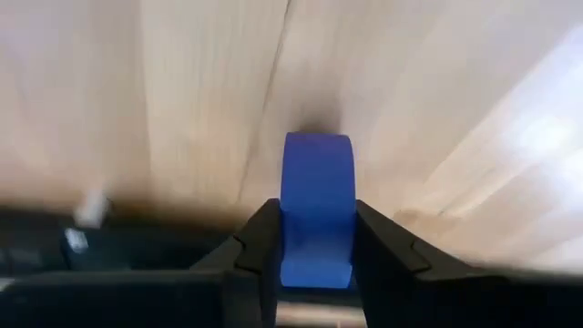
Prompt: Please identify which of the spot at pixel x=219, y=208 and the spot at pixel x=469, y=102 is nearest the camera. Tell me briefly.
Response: The spot at pixel x=469, y=102, I think.

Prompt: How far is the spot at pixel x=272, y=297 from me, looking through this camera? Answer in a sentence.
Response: Its depth is about 7.8 centimetres.

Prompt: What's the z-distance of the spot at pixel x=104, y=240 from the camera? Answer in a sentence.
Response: It's about 15.4 centimetres away.

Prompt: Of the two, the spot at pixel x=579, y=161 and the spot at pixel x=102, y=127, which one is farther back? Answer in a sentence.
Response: The spot at pixel x=579, y=161 is further.

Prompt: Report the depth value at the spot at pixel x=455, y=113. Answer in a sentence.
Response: It's roughly 12.2 centimetres from the lens.

